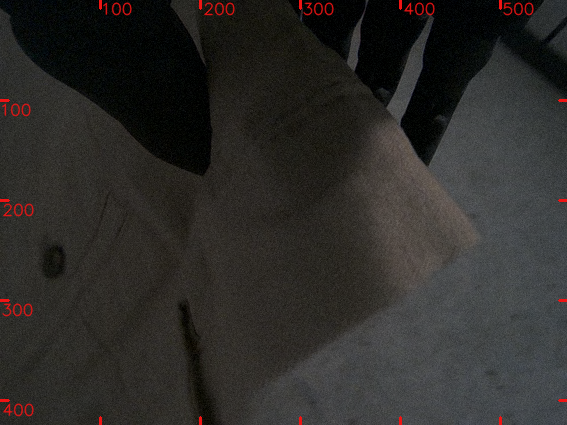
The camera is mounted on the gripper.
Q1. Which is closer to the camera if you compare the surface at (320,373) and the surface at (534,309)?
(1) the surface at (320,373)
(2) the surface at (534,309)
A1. (1) the surface at (320,373)

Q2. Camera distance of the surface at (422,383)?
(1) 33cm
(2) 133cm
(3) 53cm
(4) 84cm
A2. (3) 53cm

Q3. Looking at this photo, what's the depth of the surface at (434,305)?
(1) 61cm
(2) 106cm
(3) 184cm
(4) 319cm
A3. (1) 61cm

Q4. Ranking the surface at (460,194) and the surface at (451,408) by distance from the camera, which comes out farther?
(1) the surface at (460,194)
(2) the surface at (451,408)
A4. (1) the surface at (460,194)

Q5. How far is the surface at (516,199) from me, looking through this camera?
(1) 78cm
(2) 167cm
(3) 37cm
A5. (1) 78cm

